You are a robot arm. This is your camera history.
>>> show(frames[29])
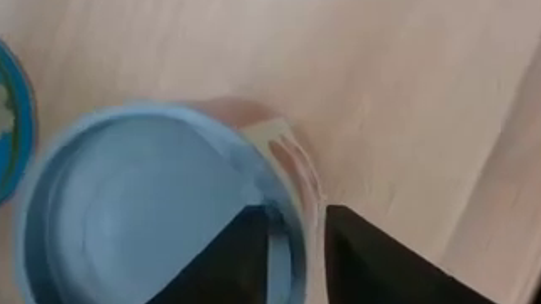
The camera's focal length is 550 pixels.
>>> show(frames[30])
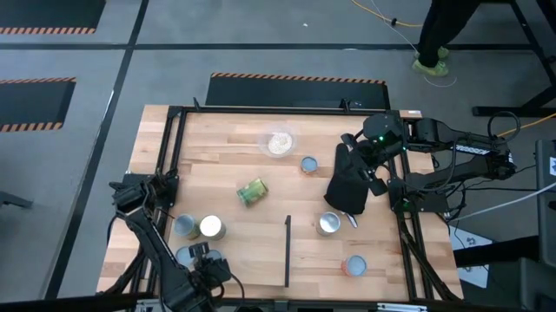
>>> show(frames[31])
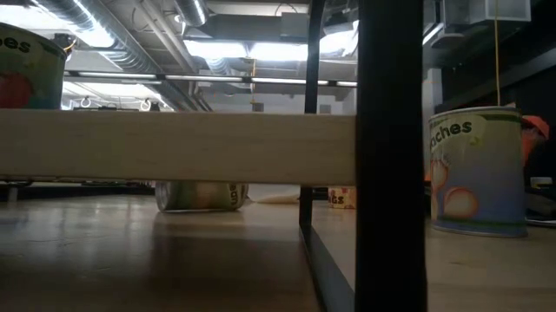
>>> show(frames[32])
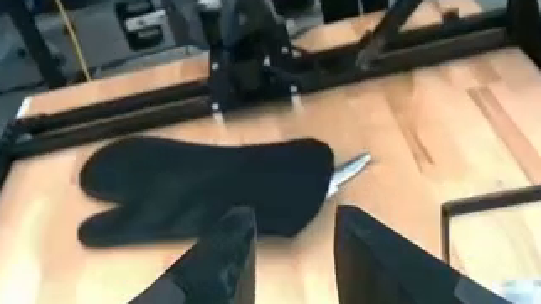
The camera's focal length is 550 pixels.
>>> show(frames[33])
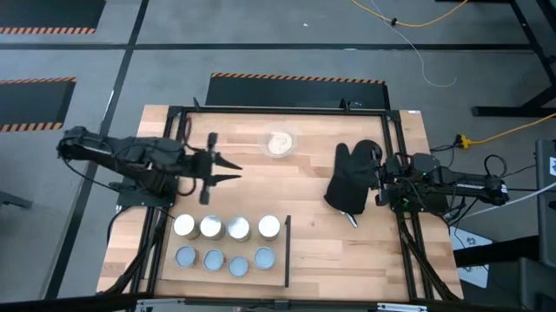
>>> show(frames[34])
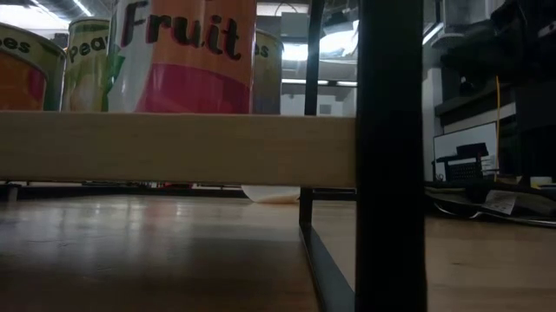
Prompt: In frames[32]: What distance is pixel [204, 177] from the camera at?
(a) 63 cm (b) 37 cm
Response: a

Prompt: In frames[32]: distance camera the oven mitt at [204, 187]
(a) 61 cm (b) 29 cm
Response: a

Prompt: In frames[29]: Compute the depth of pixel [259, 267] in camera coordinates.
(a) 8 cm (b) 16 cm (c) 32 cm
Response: a

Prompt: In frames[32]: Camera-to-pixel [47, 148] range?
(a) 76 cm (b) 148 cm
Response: a

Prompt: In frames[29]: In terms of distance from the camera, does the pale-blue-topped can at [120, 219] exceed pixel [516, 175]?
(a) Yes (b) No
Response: b

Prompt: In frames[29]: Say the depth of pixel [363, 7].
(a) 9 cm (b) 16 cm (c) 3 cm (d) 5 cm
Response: b

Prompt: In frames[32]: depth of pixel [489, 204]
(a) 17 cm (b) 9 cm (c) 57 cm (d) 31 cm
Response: d

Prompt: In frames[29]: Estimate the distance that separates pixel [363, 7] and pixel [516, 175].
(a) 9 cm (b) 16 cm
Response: a

